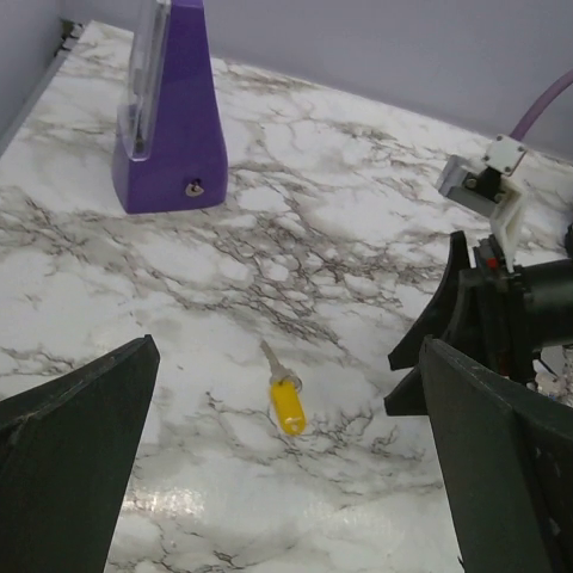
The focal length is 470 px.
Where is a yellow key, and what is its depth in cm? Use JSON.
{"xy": [284, 394], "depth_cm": 40.4}
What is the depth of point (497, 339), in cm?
26.3
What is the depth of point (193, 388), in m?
0.39
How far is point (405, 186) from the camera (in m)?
0.61
